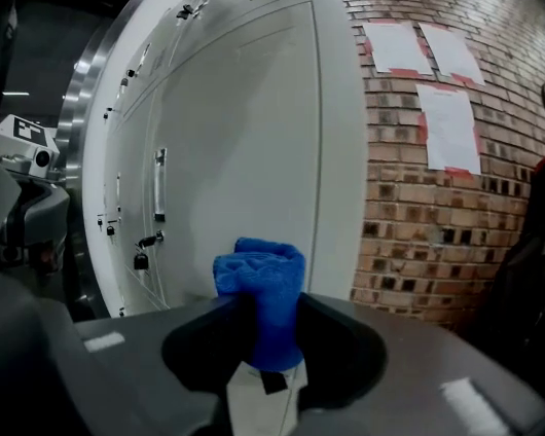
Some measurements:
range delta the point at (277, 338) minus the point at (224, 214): -2 inches.
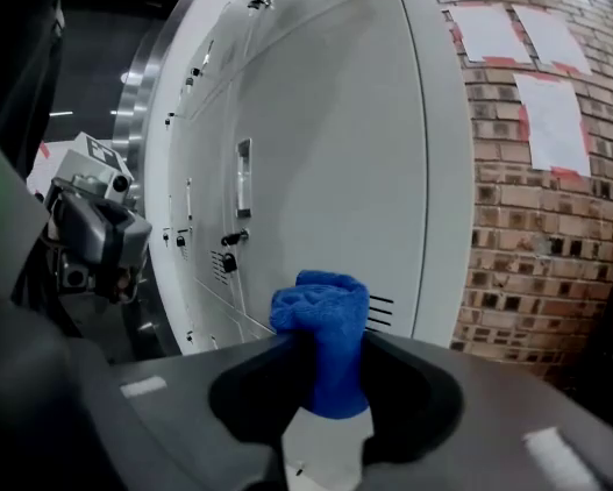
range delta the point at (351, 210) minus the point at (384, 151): 1 inch.
